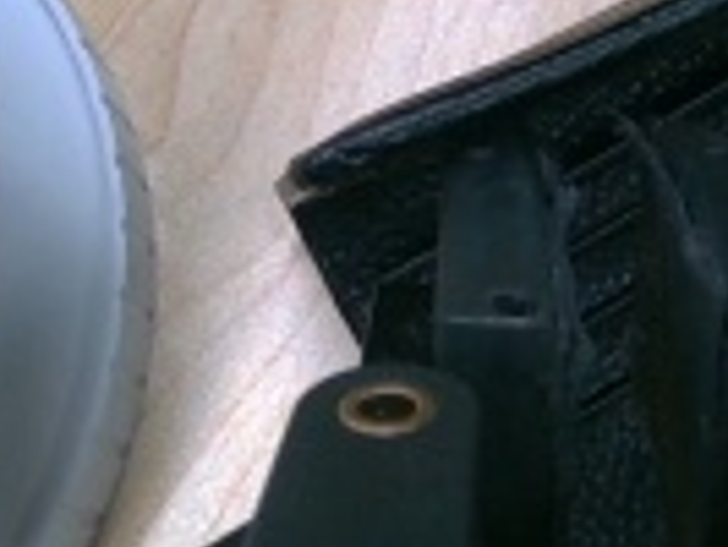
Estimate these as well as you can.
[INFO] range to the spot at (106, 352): 169 mm.
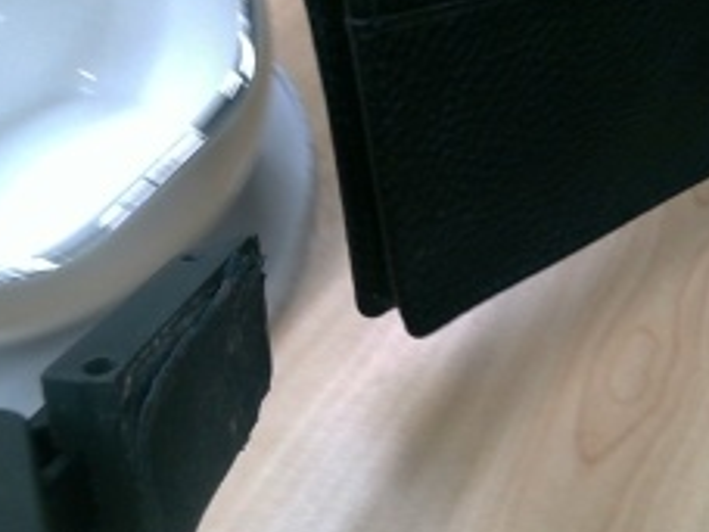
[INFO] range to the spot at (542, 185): 121 mm.
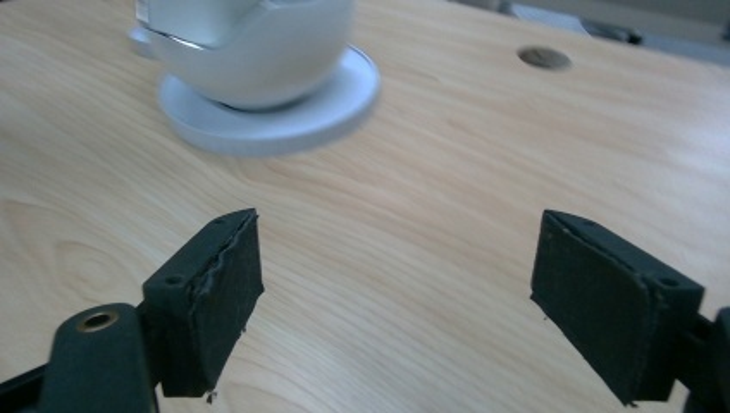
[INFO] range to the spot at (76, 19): 401 mm.
